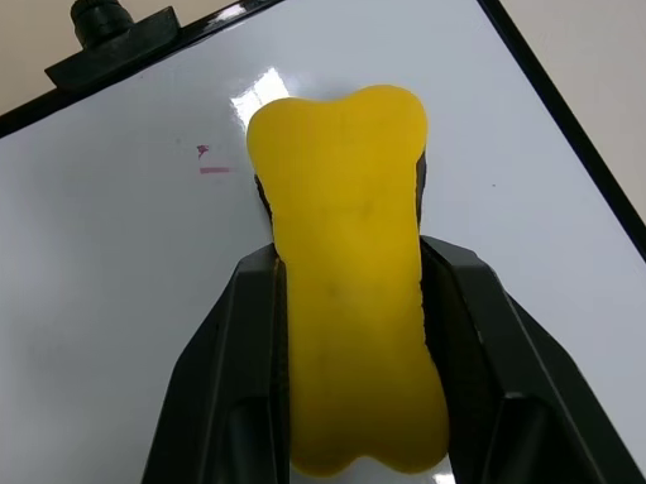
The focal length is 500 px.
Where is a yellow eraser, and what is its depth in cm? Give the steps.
Position in the image: (349, 291)
Edges: (335, 100), (361, 458)
Size in the image = sqrt((361 - 335)^2 + (458 - 100)^2) = 359 px
Real size: about 6.2 cm
Depth = focal length * real size / size in the image = 500 * 6.2 / 359 = 8.6 cm
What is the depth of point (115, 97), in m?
0.117
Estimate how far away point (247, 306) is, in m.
0.074
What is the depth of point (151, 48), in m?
0.113
